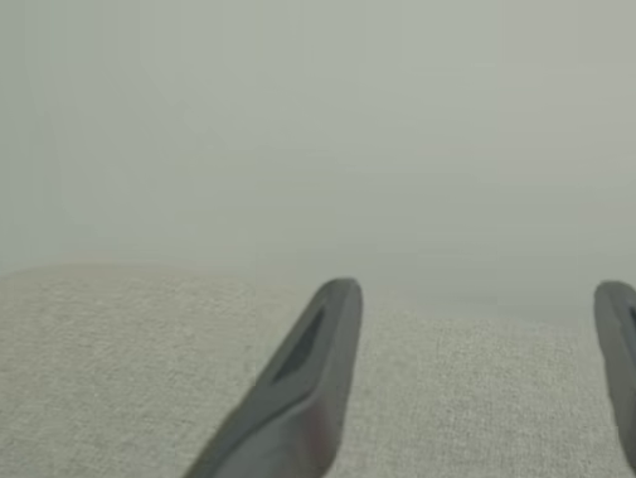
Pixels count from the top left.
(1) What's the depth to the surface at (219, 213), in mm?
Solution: The depth is 761 mm.
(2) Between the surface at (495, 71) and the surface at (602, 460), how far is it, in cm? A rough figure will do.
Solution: 43 cm
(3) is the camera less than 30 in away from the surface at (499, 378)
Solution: Yep
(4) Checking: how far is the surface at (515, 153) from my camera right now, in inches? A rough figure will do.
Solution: I'd say 24 in.
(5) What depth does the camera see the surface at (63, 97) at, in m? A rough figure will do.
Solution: 0.77 m, roughly.
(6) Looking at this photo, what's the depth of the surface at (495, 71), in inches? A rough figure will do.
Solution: The depth is 23 in.
